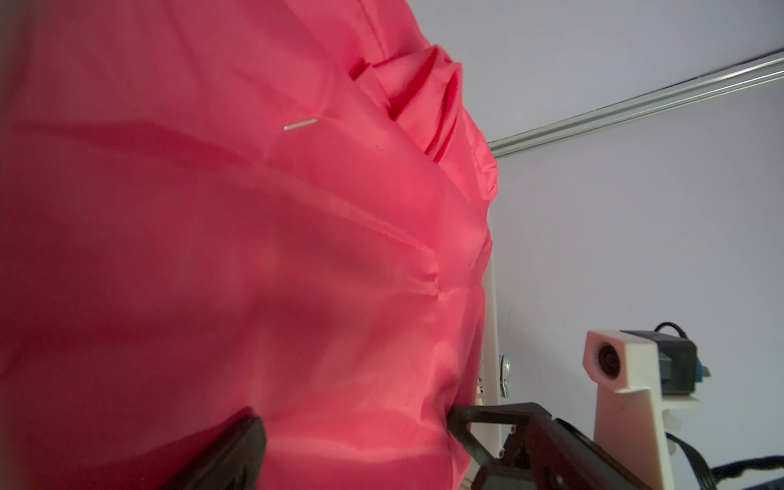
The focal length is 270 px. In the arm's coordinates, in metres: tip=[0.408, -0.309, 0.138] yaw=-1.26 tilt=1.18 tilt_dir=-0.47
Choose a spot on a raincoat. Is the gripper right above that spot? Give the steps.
Raincoat: at (255, 232)
Spot straight below the gripper: (322, 404)
Error right in the picture: about -0.038 m
Error up in the picture: about 0.057 m
Picture right, in the arm's axes = (cos(yaw), sin(yaw)) = (cos(-1.26), sin(-1.26)) = (0.306, -0.952)
Picture up, in the arm's axes = (-sin(yaw), cos(yaw)) = (0.952, 0.306)
Move = error right * picture right + error up * picture up = -0.038 * (0.306, -0.952) + 0.057 * (0.952, 0.306) = (0.043, 0.054) m
New position = tip + move = (0.408, -0.309) + (0.043, 0.054) = (0.451, -0.255) m
Distance to move = sqrt(0.043^2 + 0.054^2) = 0.069 m
Lined up (within 0.02 m)? 0.069 >= 0.02, so no
